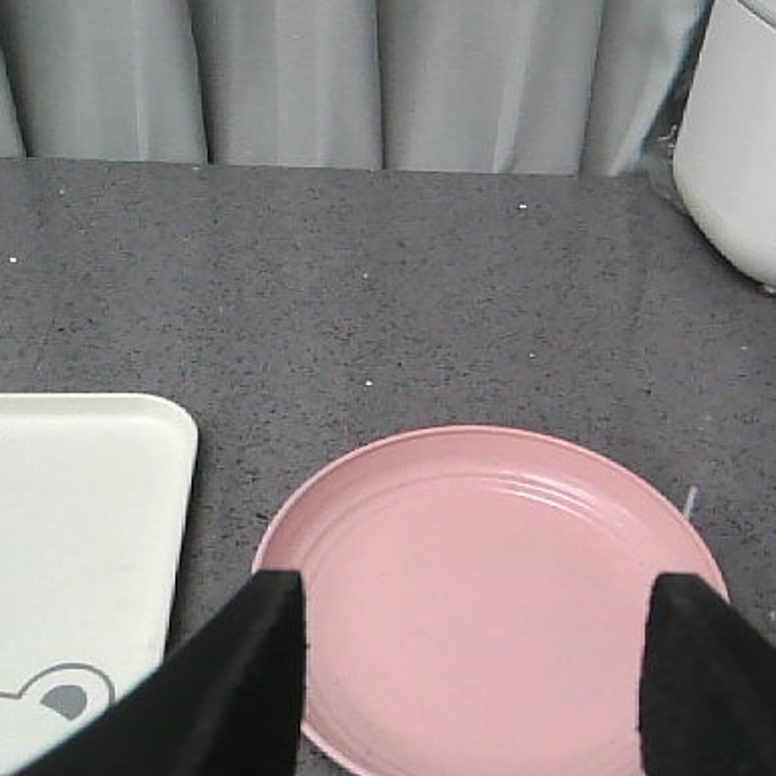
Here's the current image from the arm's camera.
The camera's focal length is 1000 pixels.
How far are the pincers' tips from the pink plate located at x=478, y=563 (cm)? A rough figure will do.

approx 33 cm

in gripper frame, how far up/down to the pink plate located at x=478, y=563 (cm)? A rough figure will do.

down by 16 cm

